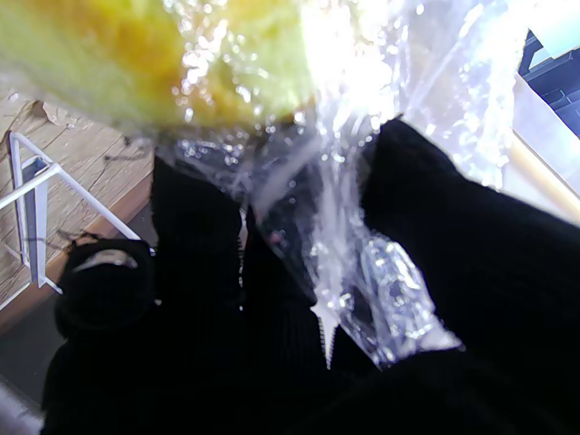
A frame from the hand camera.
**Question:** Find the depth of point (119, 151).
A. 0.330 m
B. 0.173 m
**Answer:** A

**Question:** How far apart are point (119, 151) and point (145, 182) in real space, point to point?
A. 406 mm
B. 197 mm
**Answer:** B

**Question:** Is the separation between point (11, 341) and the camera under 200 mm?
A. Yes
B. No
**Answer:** B

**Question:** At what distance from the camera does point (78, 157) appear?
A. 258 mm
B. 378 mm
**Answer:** A

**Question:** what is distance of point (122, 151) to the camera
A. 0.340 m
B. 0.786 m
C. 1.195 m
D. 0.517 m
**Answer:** A

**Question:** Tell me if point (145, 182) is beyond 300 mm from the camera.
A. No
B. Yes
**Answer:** B

